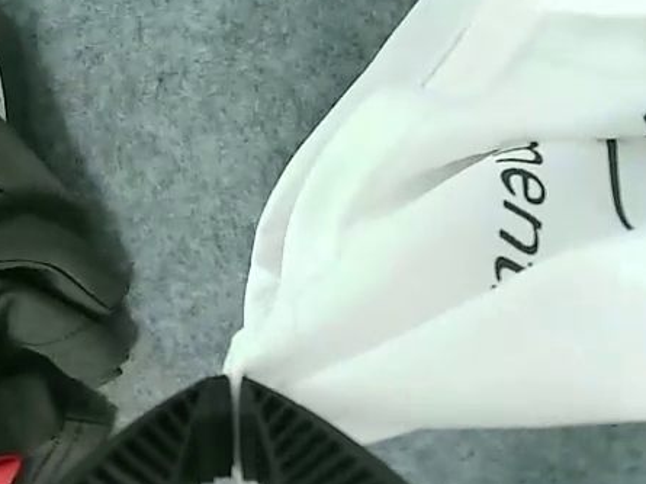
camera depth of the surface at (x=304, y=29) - 20.8 cm
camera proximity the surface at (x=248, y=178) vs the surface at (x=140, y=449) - the surface at (x=140, y=449)
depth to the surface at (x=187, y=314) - 22.3 cm
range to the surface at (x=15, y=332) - 19.7 cm
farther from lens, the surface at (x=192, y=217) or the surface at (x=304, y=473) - the surface at (x=192, y=217)
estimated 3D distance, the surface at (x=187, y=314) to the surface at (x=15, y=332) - 5.6 cm
